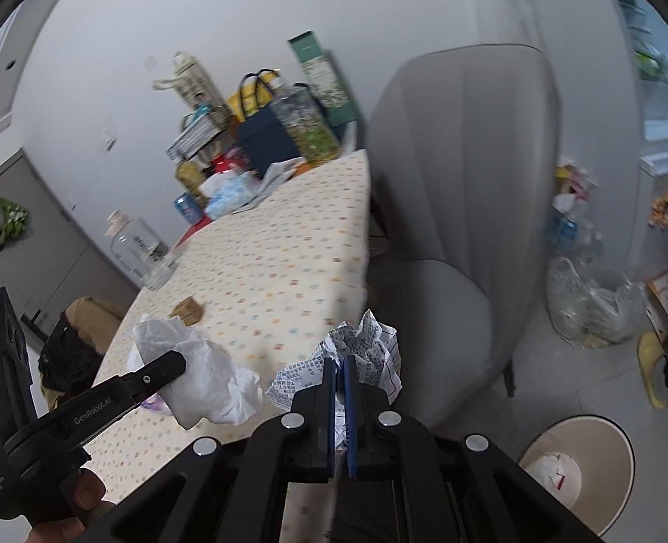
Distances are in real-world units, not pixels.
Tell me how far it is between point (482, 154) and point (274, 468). 18.0 inches
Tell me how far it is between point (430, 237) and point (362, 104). 22.3 inches
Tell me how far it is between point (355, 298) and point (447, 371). 11.0 inches
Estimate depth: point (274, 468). 2.1 inches
